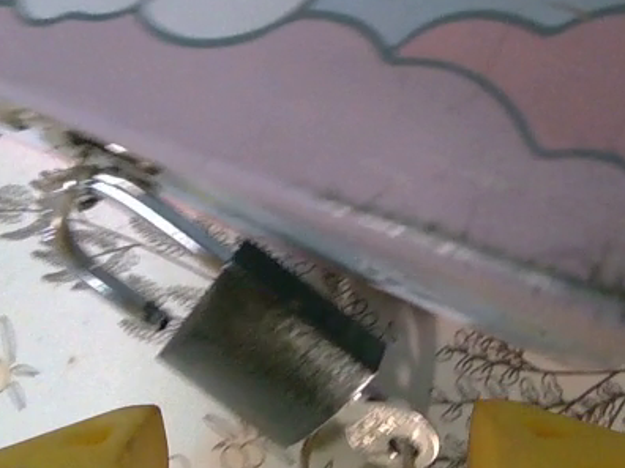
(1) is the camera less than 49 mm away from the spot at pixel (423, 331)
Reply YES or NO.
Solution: NO
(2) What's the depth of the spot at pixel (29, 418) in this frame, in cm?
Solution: 13.7
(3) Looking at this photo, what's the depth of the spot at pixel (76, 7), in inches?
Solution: 2.4
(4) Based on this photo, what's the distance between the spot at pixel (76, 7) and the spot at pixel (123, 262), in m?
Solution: 0.085
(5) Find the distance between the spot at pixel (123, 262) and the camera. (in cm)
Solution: 14.0
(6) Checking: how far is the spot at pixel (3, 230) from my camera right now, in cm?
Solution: 15.4
